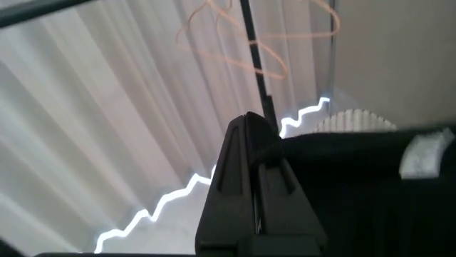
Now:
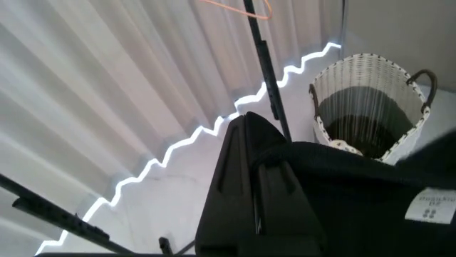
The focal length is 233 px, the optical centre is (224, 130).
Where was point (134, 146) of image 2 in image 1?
[124, 195]
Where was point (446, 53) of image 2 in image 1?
[430, 114]
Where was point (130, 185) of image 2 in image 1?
[114, 240]
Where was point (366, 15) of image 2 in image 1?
[354, 77]
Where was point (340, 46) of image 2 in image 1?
[330, 102]
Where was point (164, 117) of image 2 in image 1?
[159, 165]
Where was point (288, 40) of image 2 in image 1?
[283, 95]
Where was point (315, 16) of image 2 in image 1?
[308, 75]
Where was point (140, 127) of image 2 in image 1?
[133, 175]
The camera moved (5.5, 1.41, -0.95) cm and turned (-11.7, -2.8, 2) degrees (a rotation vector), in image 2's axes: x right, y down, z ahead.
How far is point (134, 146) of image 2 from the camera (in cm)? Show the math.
In image 1: (124, 195)
Lens distortion: small
With the camera's turn undone = (124, 195) rotated by (11.7, 2.8, -2) degrees = (142, 148)
Shift in x = 142 - 134 = 8 px, too small to triangulate
Depth by eye ≈ 142.0 cm
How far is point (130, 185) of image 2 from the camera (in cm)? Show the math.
In image 1: (114, 240)
Lens distortion: small
With the camera's turn undone = (114, 240) rotated by (11.7, 2.8, -2) degrees = (137, 188)
Shift in x = 137 - 130 = 7 px, too small to triangulate
Depth by eye ≈ 148.2 cm
